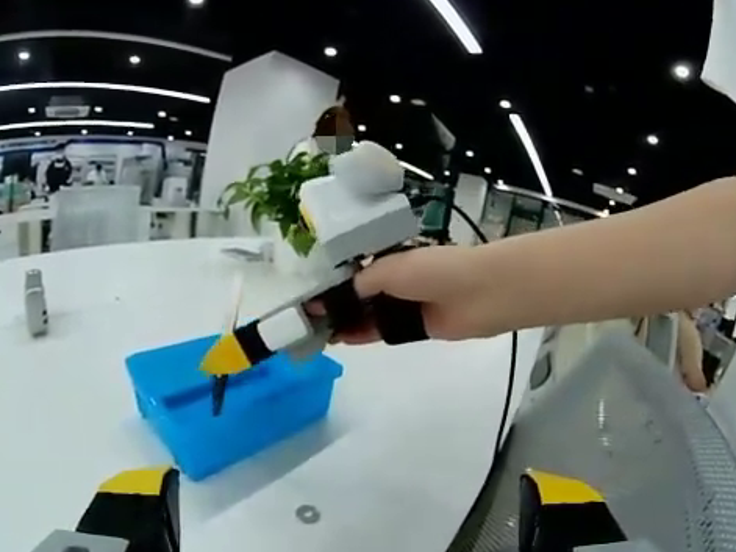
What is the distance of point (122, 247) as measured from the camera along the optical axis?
820 millimetres

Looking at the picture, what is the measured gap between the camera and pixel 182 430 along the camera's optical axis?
164mm

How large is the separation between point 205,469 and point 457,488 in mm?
201

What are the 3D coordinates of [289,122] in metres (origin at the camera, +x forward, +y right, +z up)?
(2.923, -0.737, 1.520)

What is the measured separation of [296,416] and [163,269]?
60.3 cm

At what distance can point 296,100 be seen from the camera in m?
2.896

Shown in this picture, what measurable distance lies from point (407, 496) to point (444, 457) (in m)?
0.067

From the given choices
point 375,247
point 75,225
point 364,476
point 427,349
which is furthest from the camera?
point 75,225

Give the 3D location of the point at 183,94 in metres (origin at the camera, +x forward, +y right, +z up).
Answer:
(3.666, -2.555, 2.701)

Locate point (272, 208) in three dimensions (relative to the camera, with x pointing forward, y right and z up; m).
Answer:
(0.733, -0.218, 0.159)

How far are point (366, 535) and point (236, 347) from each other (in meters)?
0.156

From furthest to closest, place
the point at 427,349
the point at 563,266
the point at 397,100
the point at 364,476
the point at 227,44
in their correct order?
1. the point at 397,100
2. the point at 227,44
3. the point at 427,349
4. the point at 364,476
5. the point at 563,266

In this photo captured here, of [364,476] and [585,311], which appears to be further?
[364,476]

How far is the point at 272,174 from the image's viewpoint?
744 mm

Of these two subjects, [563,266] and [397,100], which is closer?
[563,266]

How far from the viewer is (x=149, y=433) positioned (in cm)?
20.8

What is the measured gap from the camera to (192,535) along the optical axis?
0.441 ft

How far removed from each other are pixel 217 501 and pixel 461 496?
18.9 centimetres

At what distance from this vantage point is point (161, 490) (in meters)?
0.066

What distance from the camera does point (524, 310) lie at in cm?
16.5

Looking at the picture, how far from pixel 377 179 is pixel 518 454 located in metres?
0.296

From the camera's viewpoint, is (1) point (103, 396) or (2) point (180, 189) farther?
(2) point (180, 189)

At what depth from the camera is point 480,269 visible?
0.171 m
